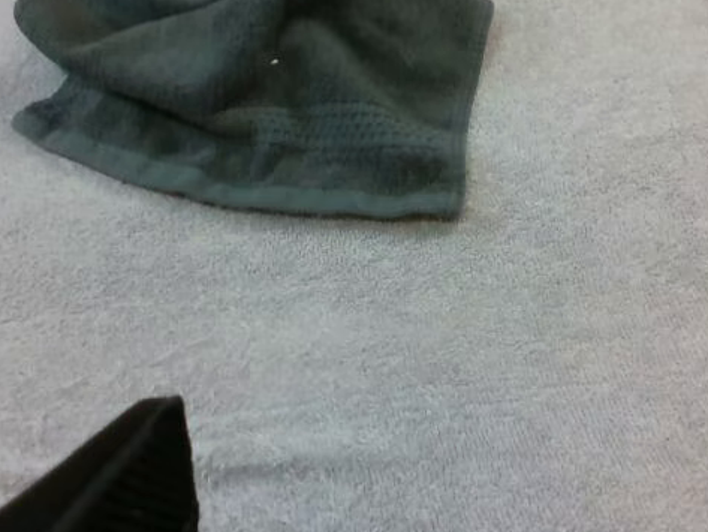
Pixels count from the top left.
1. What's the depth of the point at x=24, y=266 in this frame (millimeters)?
460 mm
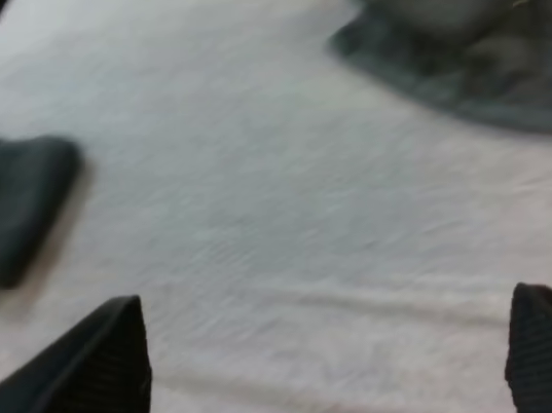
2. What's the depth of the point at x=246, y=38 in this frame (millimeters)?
597 mm
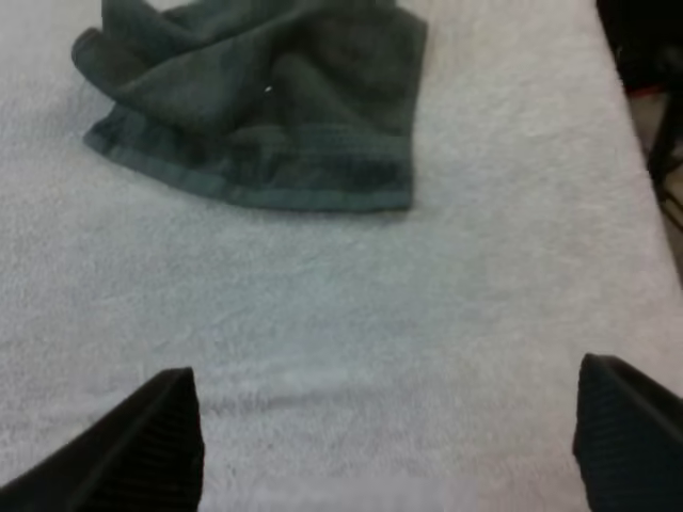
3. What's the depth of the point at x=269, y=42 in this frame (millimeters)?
455 mm
